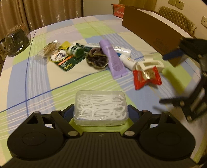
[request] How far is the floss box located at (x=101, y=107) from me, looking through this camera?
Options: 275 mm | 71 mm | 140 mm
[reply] 140 mm
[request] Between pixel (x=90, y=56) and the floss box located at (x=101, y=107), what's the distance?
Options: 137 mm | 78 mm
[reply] 137 mm
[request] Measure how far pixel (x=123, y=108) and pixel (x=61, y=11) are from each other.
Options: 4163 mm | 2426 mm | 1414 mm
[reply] 1414 mm
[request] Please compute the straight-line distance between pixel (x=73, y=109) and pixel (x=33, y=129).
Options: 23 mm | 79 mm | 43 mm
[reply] 79 mm
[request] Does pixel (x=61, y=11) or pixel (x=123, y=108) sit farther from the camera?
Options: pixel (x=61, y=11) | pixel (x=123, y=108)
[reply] pixel (x=61, y=11)
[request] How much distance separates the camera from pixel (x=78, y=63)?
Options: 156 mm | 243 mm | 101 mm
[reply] 243 mm
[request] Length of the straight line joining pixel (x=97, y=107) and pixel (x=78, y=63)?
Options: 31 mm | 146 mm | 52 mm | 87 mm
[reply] 146 mm
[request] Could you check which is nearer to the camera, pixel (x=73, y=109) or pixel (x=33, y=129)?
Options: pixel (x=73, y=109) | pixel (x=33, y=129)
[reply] pixel (x=33, y=129)
